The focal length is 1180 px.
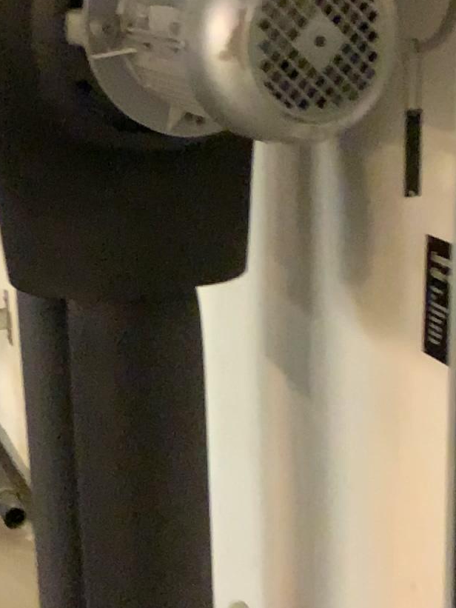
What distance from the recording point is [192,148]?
3.77 feet

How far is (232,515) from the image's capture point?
1863 millimetres

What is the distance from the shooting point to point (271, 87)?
839 millimetres

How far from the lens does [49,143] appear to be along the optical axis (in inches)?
44.7

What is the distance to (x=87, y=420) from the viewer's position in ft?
4.28

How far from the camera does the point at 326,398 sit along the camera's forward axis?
4.93ft

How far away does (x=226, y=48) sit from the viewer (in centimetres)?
81

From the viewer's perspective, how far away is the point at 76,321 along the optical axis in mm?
1226
